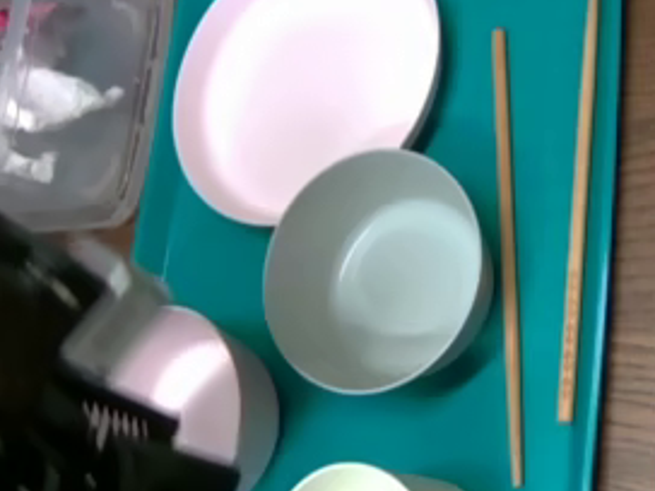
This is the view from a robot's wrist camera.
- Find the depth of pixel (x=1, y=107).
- I'd say 474 mm.
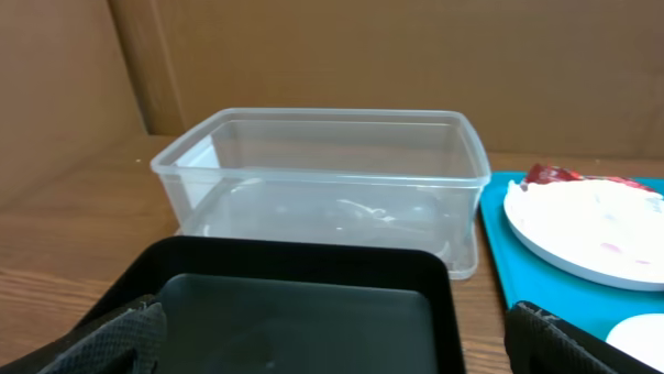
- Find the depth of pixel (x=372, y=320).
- I'd say 294 mm.
